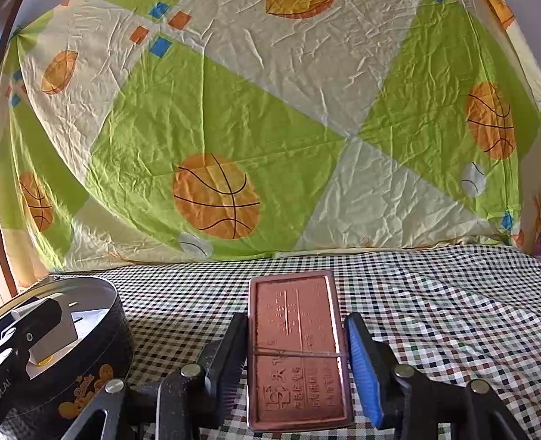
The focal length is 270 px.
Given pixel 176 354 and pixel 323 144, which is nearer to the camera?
pixel 176 354

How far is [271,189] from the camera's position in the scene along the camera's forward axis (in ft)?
1.46

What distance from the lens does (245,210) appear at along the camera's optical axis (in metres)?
0.46

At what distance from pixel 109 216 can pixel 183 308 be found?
30.6 cm

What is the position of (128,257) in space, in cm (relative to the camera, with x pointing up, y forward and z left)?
(-7.5, 52.8, 32.1)

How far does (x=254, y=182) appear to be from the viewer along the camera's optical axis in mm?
445

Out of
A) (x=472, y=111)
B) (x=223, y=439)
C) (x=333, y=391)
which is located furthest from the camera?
(x=472, y=111)

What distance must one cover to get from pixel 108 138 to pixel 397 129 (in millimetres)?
541

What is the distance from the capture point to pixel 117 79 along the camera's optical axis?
41.2cm

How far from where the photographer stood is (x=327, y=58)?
1.263ft

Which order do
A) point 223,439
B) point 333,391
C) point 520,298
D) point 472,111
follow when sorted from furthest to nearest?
point 472,111
point 520,298
point 223,439
point 333,391

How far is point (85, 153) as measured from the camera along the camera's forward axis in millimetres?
451

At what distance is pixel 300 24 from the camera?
37.3 cm

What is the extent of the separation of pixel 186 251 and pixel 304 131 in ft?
1.05

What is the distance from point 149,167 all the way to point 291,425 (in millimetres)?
473

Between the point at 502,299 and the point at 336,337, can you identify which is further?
the point at 502,299

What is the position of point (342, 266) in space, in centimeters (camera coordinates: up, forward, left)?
(-7.7, 42.5, -12.0)

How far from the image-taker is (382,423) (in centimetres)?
5.3

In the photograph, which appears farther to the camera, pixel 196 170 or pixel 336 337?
pixel 196 170

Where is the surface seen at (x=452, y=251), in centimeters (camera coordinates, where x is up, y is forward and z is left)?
(-5.0, 39.6, -32.9)

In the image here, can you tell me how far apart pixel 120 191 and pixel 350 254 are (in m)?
0.47

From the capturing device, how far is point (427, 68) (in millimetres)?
365

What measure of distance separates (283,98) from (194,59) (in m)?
0.18
